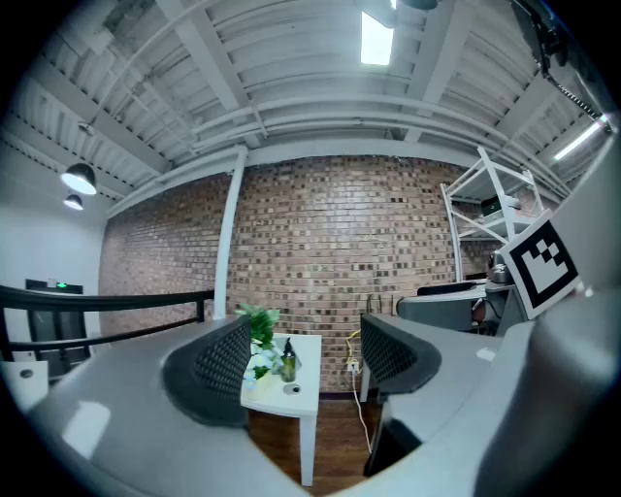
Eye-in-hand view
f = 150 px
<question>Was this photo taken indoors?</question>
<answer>Yes, it was taken inside a room.</answer>
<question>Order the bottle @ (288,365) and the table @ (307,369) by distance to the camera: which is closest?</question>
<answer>the bottle</answer>
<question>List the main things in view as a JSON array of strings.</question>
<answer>["white table", "green plant", "pump bottle", "brick wall", "white shelving", "black-and-white square marker", "hanging lamps", "ceiling light", "black railing", "cables", "gripper fingers"]</answer>
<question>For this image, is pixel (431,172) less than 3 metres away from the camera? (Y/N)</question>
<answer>Y</answer>
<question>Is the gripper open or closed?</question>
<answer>It is open.</answer>
